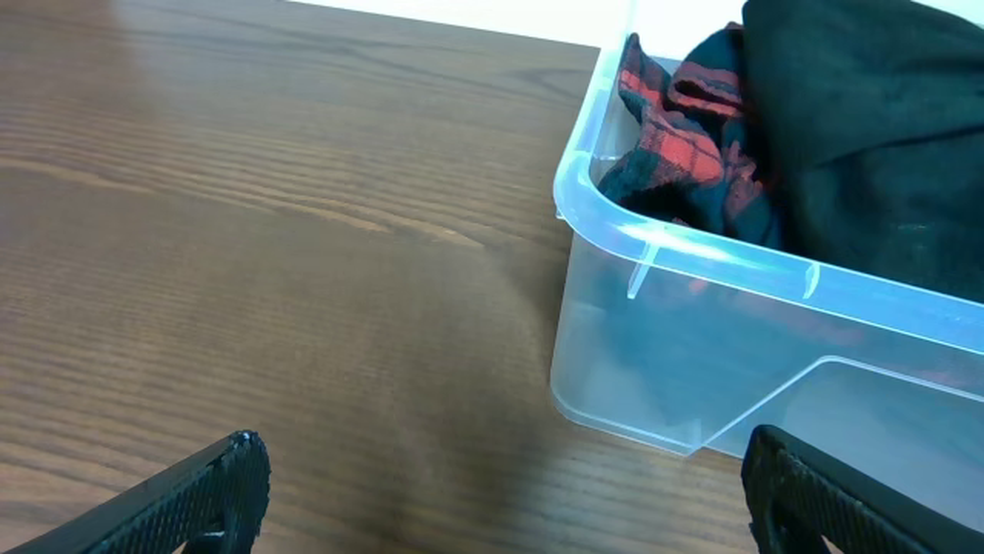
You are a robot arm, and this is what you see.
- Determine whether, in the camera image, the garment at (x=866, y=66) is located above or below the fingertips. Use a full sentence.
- In the camera image, the garment at (x=866, y=66) is above the fingertips.
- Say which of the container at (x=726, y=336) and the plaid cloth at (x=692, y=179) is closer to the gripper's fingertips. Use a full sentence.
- Checking the container against the plaid cloth at (x=692, y=179), the one nearer my gripper is the container.
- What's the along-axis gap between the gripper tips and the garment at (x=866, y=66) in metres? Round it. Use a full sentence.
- To be level with the garment at (x=866, y=66), the gripper must still advance 0.16 m.
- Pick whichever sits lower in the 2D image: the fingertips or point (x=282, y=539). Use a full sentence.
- Point (x=282, y=539) is lower in the 2D image.
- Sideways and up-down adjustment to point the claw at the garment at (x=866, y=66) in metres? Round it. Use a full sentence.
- To line the gripper up with the garment at (x=866, y=66), it should move 0.16 m to the right and 0.06 m up.
